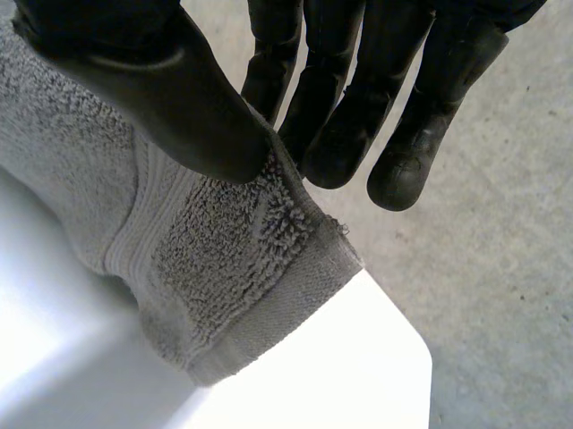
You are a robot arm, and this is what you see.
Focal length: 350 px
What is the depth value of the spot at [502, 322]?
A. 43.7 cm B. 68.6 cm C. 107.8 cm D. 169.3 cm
B

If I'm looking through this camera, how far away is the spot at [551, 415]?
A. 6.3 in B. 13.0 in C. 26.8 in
C

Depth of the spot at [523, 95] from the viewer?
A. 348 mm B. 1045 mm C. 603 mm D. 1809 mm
C

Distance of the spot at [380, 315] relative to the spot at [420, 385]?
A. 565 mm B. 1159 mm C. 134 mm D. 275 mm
C

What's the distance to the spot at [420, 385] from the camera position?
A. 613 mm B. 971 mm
A

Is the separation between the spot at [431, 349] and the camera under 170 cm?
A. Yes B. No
A

